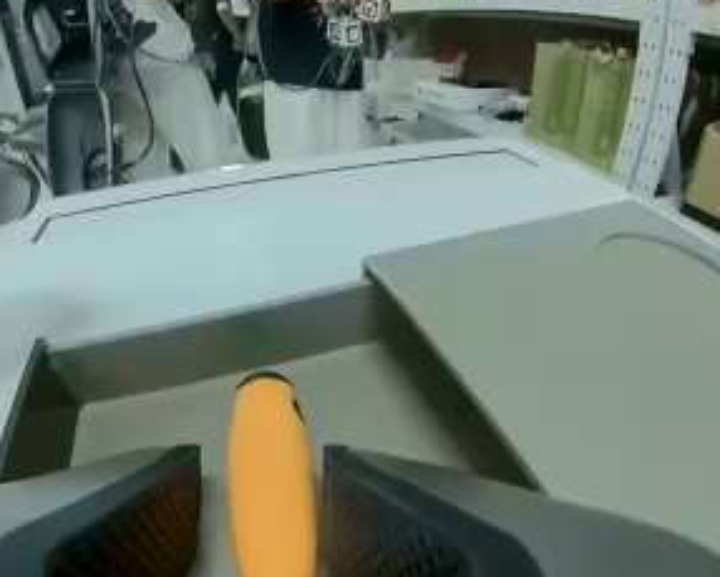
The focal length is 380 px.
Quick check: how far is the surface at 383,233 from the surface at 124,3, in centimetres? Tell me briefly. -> The distance is about 96.2 centimeters.
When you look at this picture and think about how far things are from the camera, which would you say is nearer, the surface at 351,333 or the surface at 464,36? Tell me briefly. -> the surface at 351,333
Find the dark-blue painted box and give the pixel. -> I can't find the dark-blue painted box in this picture.
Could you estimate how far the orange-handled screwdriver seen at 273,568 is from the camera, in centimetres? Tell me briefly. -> It's about 9.3 centimeters away.
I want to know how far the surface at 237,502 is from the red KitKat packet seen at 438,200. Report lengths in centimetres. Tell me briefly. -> This image doesn't seem to have a red KitKat packet in it.
